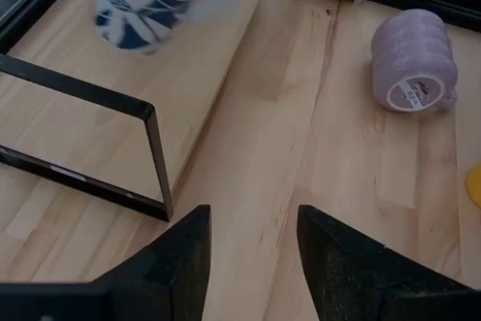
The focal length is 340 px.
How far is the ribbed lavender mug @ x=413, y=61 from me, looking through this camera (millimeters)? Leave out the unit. 368
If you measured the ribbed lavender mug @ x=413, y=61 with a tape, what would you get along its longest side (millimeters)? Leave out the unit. 123
